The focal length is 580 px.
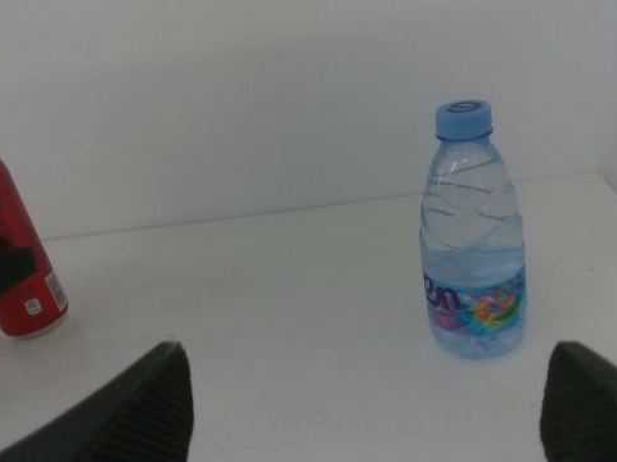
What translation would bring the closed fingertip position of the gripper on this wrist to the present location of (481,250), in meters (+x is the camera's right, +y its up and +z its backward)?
(0.087, 0.020, -0.212)

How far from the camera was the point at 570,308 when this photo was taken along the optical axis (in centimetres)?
40.2

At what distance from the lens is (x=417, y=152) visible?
0.603 m

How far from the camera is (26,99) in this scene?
62.4 centimetres

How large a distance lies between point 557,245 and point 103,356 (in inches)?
14.78

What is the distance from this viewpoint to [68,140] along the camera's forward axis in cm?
64.3

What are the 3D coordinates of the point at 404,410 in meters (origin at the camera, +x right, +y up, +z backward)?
(0.058, -0.108, -0.350)

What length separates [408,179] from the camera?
0.619 m

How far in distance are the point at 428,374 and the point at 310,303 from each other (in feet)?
0.419

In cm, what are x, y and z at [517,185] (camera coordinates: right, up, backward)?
(21.9, 4.8, -60.0)

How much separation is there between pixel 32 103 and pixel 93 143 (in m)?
0.070

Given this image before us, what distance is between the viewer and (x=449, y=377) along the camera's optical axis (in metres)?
0.365

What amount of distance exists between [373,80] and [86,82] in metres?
0.291

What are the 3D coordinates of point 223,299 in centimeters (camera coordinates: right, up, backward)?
(-7.2, -5.8, -49.7)

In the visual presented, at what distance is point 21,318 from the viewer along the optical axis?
48.4 centimetres

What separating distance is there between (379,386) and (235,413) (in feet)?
0.305

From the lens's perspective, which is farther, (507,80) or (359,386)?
(507,80)

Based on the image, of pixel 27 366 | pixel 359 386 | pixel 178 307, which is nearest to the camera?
pixel 359 386

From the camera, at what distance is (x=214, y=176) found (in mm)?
643

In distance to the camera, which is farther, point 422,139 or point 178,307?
point 422,139

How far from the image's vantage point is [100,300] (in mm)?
527

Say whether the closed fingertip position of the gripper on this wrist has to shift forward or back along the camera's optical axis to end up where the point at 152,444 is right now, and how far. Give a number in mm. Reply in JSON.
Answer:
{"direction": "back", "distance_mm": 20}

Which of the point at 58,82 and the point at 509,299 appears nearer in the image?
the point at 509,299

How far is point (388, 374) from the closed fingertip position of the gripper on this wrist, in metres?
0.272

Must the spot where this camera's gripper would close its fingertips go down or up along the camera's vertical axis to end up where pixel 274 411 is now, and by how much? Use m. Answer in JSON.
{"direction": "down", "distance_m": 0.083}

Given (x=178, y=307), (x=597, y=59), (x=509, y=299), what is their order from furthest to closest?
(x=597, y=59)
(x=178, y=307)
(x=509, y=299)

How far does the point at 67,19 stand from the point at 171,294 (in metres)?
0.290
